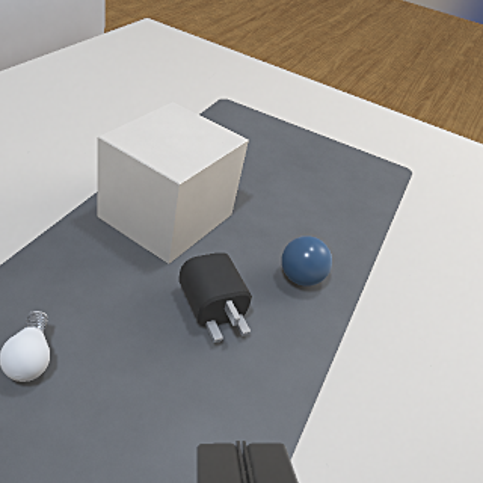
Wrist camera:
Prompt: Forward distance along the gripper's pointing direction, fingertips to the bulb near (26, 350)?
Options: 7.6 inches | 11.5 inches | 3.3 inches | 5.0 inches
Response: 7.6 inches

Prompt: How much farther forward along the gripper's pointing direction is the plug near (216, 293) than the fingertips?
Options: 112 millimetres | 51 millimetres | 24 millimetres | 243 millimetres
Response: 243 millimetres

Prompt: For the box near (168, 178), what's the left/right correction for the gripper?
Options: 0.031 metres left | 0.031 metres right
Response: 0.031 metres left

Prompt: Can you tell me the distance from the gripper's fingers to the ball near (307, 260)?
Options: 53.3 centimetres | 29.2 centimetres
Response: 29.2 centimetres

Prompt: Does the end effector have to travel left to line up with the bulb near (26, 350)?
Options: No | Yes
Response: Yes

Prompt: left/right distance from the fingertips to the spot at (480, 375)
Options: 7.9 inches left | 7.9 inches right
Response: 7.9 inches right

